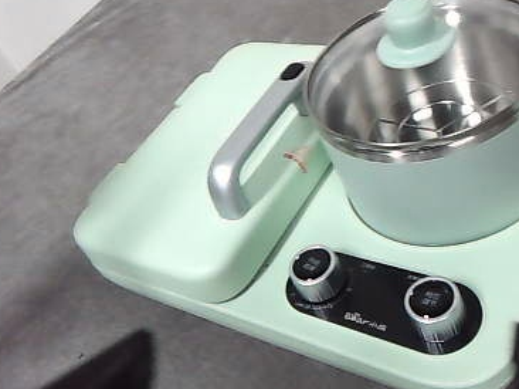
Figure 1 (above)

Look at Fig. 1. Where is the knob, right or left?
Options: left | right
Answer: right
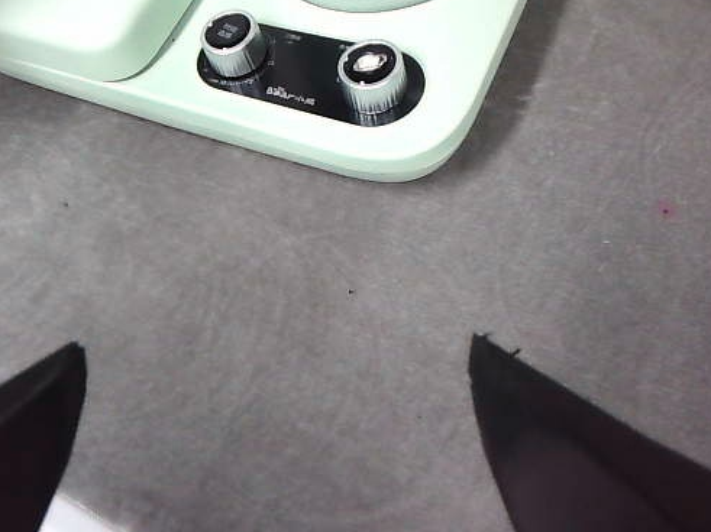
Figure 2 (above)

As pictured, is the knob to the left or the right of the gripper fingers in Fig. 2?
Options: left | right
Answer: left
